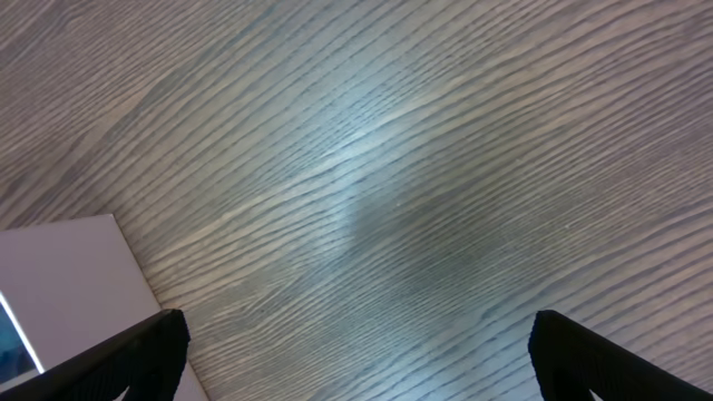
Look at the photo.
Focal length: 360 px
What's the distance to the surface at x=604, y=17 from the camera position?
Approximately 25.1 cm.
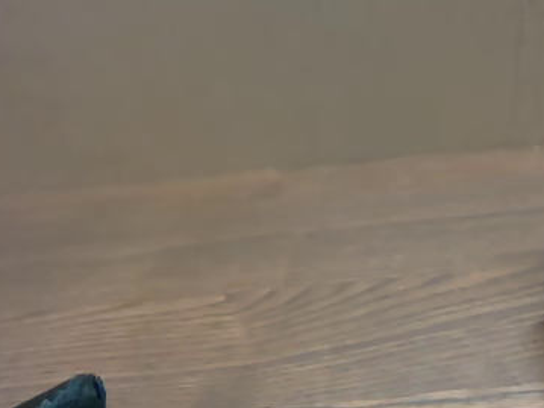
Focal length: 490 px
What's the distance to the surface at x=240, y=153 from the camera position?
Approximately 62.1 cm.
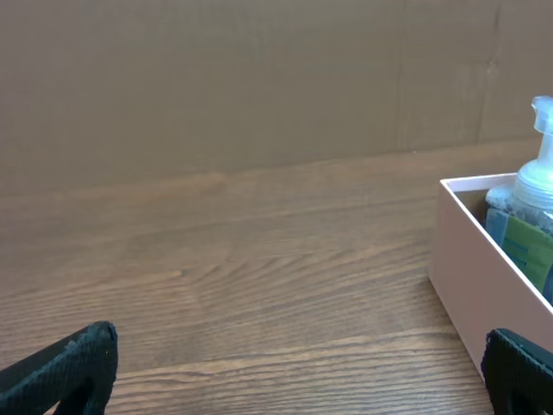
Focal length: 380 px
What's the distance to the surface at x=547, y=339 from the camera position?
Approximately 17.4 cm.
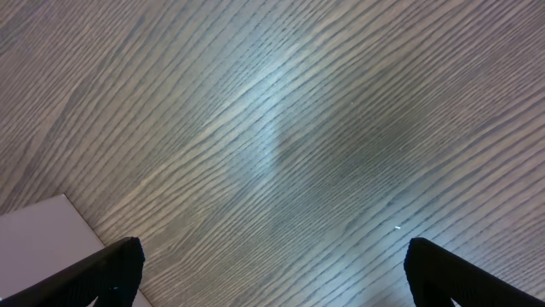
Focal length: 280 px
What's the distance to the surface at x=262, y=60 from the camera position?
Approximately 25.8 cm.
